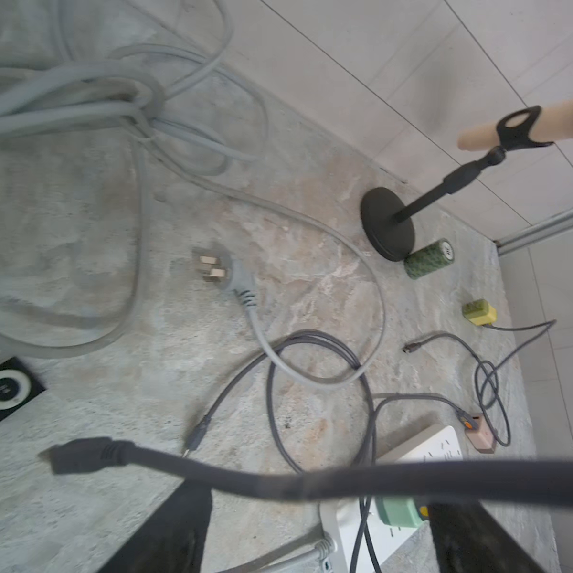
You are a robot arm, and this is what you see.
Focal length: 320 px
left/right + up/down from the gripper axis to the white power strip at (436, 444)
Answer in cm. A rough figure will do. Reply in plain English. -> Move 15 cm right and 24 cm down.
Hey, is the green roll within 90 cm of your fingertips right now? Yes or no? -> yes
